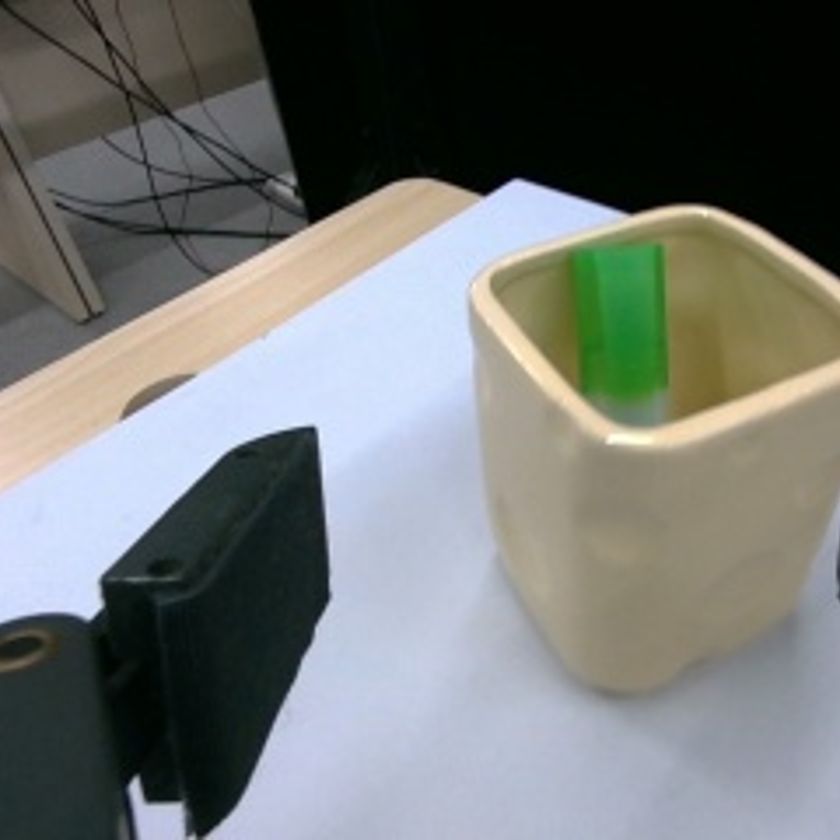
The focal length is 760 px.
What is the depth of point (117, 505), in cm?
30.3
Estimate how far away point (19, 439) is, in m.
0.37
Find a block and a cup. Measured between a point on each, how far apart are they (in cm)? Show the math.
Block: at (621, 323), depth: about 20.1 cm
Cup: at (673, 470), depth: about 16.0 cm
Offset across the image: about 3.7 cm
Depth offset = 20.1 - 16.0 = 4.1 cm
Straight-line distance = sqrt(offset across the image^2 + depth offset^2) = sqrt(3.7^2 + 4.1^2) = 5.5 cm
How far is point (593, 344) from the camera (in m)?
0.21
